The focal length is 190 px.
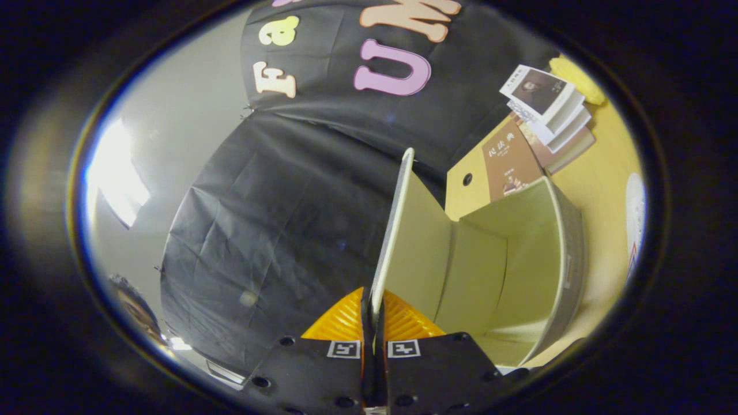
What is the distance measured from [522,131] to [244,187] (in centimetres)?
117.8

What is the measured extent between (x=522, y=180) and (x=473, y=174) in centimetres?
32.1

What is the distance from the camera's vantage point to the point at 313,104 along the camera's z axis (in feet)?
2.94

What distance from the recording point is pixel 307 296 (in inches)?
26.57

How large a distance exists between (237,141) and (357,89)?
2.800 feet

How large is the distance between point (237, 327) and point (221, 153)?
1162 mm

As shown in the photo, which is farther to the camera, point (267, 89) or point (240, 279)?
point (267, 89)

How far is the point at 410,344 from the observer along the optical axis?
0.204ft

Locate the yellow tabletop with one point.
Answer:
[606, 173]

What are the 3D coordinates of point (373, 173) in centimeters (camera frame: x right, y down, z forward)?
(0.2, -24.9, 96.3)

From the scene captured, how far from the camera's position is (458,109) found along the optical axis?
66.9cm

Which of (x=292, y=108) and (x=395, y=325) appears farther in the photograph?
(x=292, y=108)

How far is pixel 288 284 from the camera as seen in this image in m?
0.68

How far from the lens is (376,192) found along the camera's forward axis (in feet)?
3.08

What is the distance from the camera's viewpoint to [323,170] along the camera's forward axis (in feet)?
3.04

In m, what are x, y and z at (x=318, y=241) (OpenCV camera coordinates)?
(-0.236, 0.133, 0.782)

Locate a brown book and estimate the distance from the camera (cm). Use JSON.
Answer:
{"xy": [508, 165], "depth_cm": 39.5}

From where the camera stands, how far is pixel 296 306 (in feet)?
2.11
